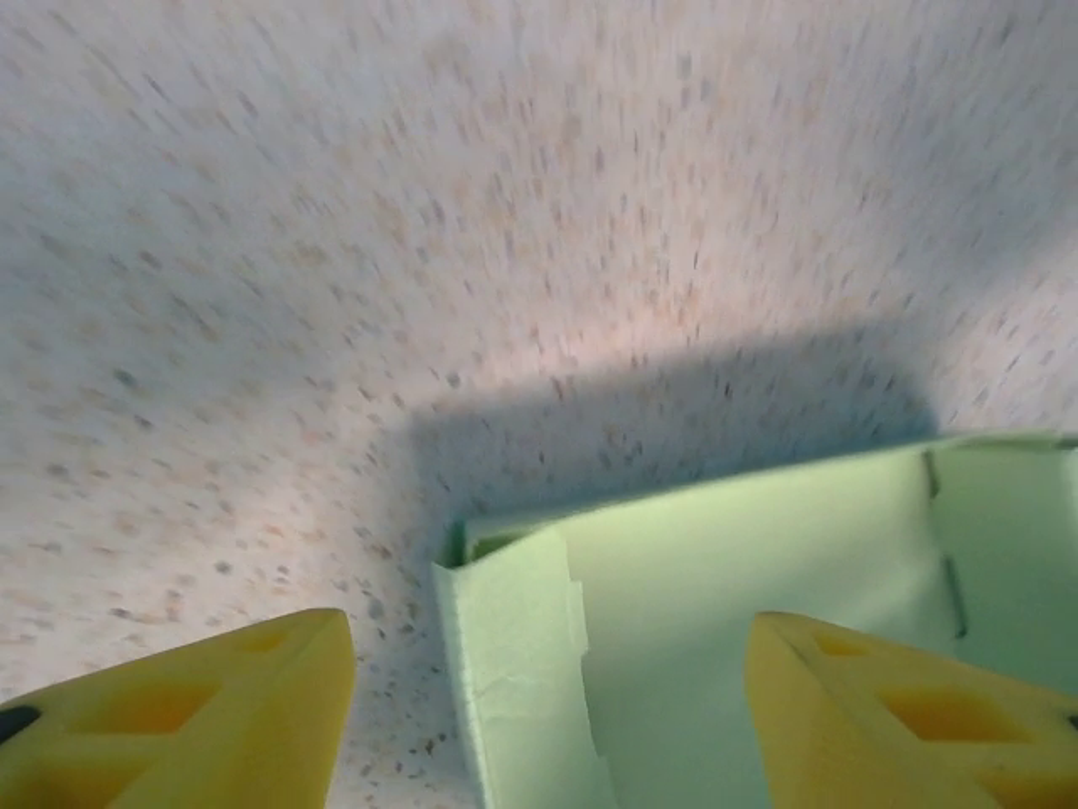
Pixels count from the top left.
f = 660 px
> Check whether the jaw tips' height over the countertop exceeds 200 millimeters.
no
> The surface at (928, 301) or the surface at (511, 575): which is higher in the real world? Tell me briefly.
The surface at (511, 575) is higher.
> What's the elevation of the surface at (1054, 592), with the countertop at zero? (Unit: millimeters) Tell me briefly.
Its height is 35 millimeters.
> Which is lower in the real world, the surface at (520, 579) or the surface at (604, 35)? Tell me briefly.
The surface at (604, 35) is lower.
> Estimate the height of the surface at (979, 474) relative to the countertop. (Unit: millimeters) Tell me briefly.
Its height is 18 millimeters.
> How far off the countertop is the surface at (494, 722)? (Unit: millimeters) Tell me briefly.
It's 38 millimeters up.
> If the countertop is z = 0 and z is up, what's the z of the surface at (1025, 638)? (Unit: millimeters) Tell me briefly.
Its height is 23 millimeters.
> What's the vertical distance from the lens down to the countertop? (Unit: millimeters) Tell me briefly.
The camera is at 174 millimeters.
